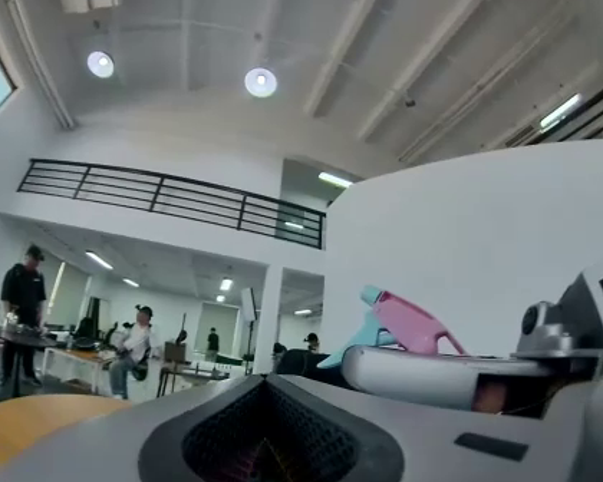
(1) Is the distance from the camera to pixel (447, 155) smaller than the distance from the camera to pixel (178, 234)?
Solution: no
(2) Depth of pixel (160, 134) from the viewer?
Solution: 3.19 meters
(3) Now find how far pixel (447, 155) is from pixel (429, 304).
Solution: 4.87 meters
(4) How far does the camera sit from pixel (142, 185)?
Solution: 2.77 meters
